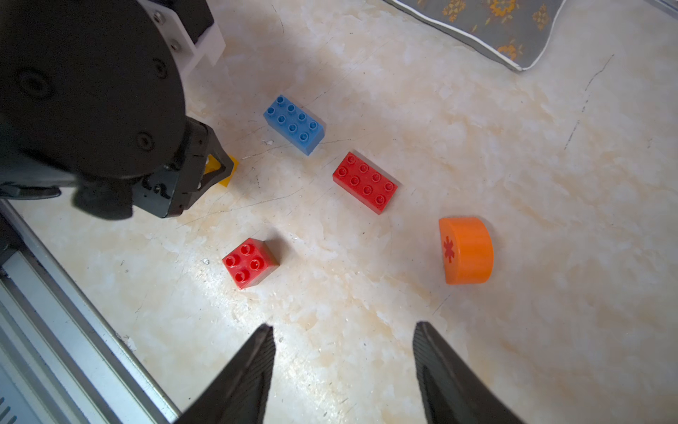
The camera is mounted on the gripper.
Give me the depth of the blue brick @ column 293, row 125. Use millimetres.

About 264 mm.

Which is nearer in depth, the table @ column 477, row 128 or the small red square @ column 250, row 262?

The small red square.

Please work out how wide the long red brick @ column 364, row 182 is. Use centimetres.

About 3.6 cm.

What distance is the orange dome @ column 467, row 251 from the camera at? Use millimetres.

About 221 mm.

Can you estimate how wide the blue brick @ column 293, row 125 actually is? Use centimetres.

About 3.6 cm.

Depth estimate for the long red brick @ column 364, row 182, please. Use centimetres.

About 25.5 cm.

